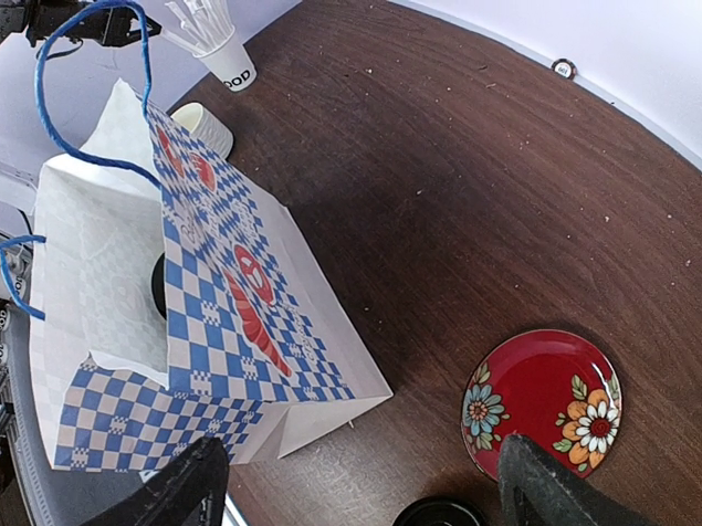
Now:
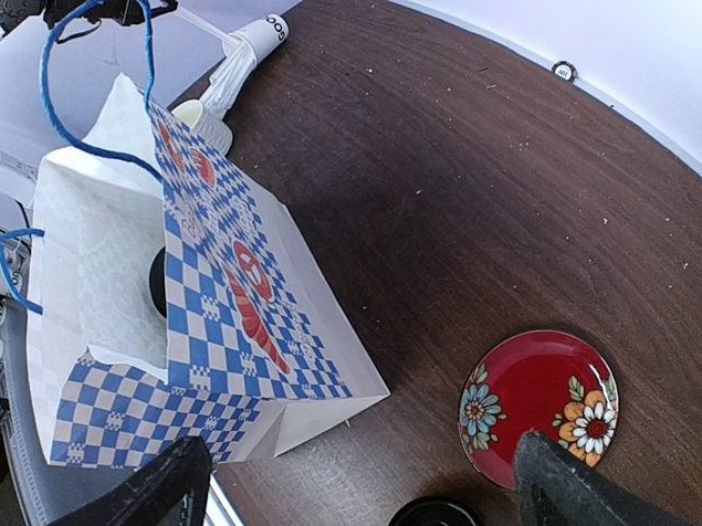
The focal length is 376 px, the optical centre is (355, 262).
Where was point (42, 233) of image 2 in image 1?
[44, 239]
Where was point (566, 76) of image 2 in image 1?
[566, 74]
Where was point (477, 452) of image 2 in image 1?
[480, 452]
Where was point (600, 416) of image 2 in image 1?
[604, 414]
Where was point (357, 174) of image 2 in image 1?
[358, 175]
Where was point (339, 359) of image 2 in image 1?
[342, 361]
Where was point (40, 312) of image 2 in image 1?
[42, 317]
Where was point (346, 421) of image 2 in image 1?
[349, 422]
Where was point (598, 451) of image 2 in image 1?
[602, 450]
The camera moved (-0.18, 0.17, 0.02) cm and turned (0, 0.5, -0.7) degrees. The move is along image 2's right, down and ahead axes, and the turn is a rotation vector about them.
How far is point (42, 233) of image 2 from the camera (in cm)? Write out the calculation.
In image 1: (44, 239)
Lens distortion: too large to triangulate
Estimated depth ≈ 22.1 cm
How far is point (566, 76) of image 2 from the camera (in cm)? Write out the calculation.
In image 1: (566, 74)
Lens distortion: too large to triangulate
Estimated depth ≈ 44.9 cm
